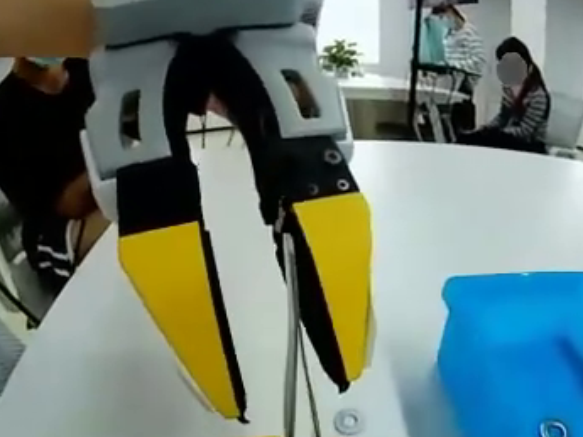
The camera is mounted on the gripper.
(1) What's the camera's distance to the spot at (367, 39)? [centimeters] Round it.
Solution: 386 cm.
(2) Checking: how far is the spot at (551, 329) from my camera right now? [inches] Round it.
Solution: 7 in.
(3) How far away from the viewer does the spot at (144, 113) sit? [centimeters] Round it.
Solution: 10 cm.
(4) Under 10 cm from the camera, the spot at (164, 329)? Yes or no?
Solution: Yes.
